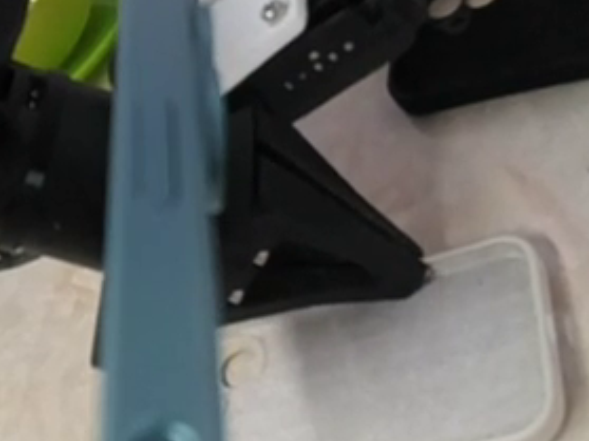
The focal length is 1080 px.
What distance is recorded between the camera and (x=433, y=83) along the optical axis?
41.9cm

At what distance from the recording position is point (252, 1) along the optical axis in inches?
11.70

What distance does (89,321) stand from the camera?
46.1cm

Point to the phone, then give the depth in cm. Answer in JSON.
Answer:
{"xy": [163, 326], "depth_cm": 8.7}

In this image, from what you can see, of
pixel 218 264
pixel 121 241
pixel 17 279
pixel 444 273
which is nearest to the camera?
pixel 121 241

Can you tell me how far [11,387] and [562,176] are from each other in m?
0.252

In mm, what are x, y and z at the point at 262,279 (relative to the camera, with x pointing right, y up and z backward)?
(-11, -20, -367)

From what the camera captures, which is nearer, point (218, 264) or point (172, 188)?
point (172, 188)

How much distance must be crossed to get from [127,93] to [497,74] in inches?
12.27

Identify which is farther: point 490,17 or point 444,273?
point 490,17

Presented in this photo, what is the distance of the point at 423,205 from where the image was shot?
1.307ft

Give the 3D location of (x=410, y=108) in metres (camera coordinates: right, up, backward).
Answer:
(0.045, 0.043, -0.420)

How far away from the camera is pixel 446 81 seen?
1.367 ft

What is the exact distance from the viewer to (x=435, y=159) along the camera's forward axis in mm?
407

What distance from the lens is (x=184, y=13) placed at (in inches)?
4.85

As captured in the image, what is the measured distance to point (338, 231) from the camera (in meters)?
0.337

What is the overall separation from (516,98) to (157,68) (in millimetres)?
305

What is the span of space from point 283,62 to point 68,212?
0.262ft
